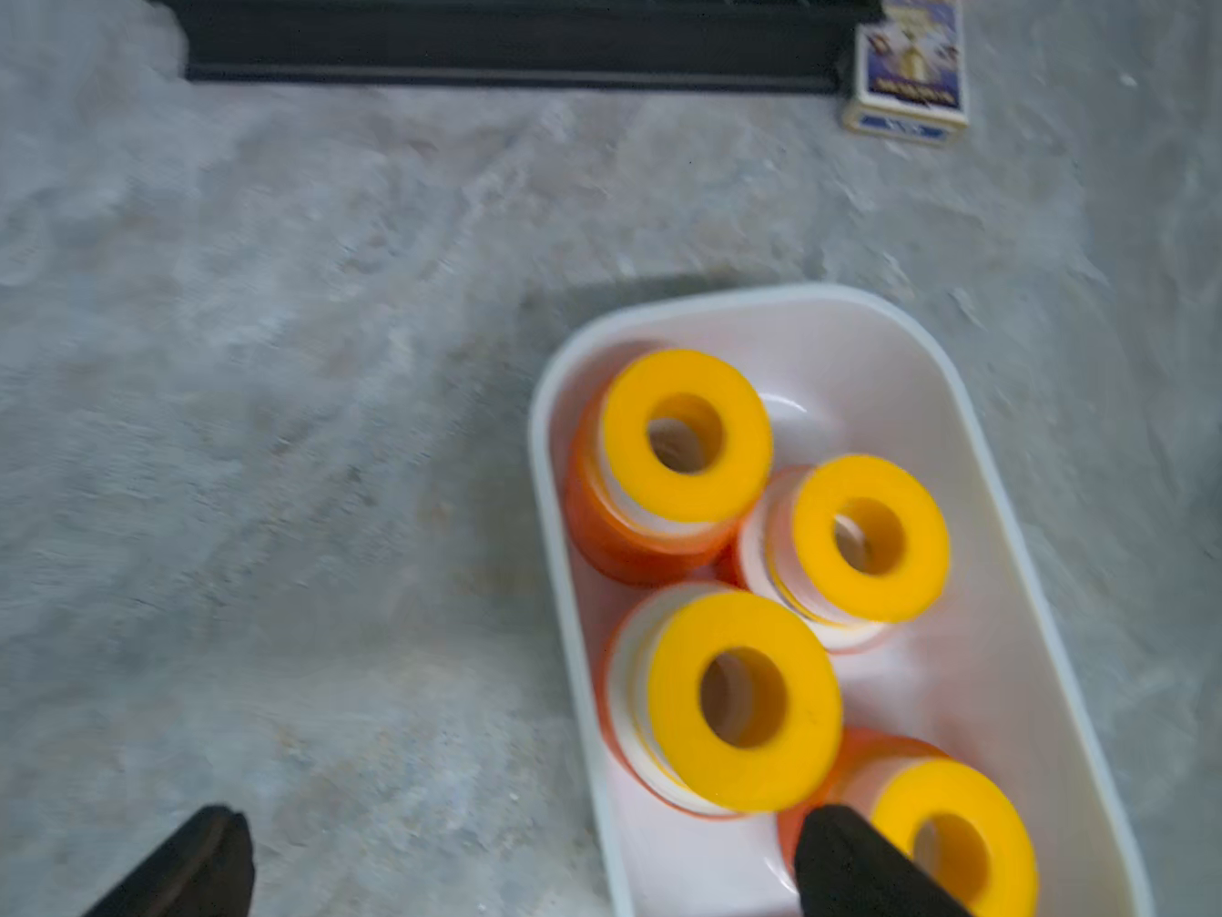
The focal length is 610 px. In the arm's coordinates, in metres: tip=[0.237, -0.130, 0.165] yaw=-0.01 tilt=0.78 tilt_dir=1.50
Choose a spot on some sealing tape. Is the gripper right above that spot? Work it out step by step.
Sealing tape: pixel (743, 699)
Spot straight below the gripper: (499, 741)
Error right in the picture: about 0.084 m
Error up in the picture: about 0.015 m
Picture right, in the arm's axes = (cos(yaw), sin(yaw)) = (cos(-0.01), sin(-0.01)) = (1.000, -0.010)
Picture up, in the arm's axes = (-sin(yaw), cos(yaw)) = (0.010, 1.000)
Move = error right * picture right + error up * picture up = 0.084 * (1.000, -0.010) + 0.015 * (0.010, 1.000) = (0.084, 0.014) m
Goal = tip + move = (0.237, -0.130) + (0.084, 0.014) = (0.321, -0.116) m
Length of the move = sqrt(0.084^2 + 0.014^2) = 0.085 m
Lined up (within 0.02 m)? 0.085 >= 0.02, so no
